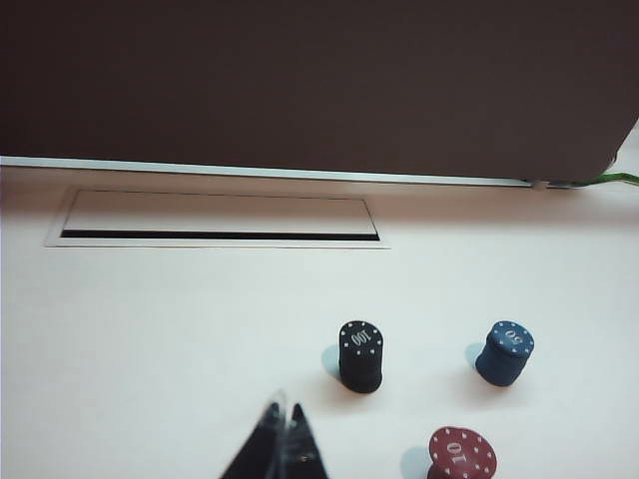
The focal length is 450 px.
* **gripper-frame vertical shift to the red chip:** 8.3 inches down.
* **required lateral move for the red chip:** Right.
